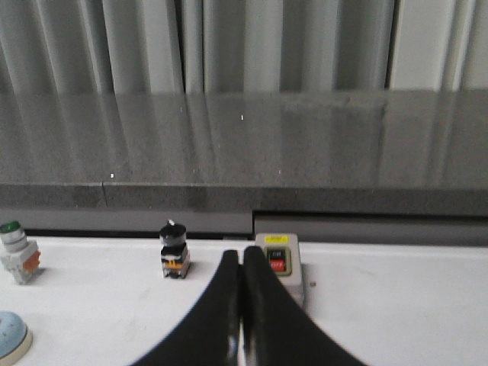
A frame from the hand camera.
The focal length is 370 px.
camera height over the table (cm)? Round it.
Around 32 cm
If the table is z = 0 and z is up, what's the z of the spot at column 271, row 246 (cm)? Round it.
Around 5 cm
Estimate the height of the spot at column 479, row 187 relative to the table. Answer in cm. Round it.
Around 10 cm
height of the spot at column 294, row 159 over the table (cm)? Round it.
Around 10 cm
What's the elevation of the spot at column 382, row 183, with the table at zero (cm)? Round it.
Around 10 cm
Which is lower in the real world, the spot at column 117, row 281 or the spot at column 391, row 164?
The spot at column 117, row 281
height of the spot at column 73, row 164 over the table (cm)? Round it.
Around 10 cm
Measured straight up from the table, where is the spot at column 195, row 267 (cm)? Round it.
Around 0 cm
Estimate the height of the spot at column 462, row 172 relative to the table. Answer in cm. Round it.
Around 10 cm
